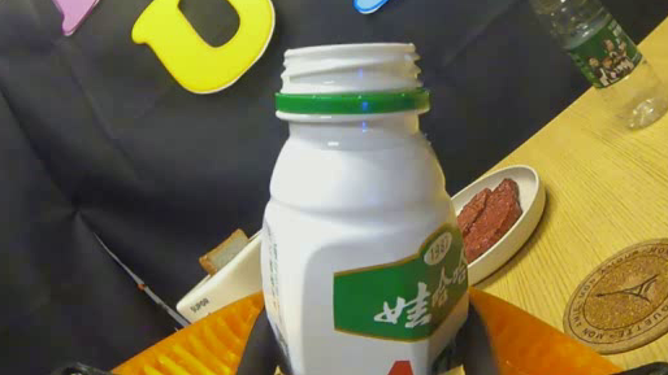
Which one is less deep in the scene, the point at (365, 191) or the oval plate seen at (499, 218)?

I'd say the point at (365, 191).

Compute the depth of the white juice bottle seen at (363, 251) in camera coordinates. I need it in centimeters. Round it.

Its depth is about 9 cm.

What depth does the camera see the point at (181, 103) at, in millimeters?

825 mm from the camera.

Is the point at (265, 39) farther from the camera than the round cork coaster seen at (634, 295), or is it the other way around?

Farther: the point at (265, 39)

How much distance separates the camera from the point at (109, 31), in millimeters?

840 mm or so.

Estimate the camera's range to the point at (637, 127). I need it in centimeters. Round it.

I'd say 31 cm.

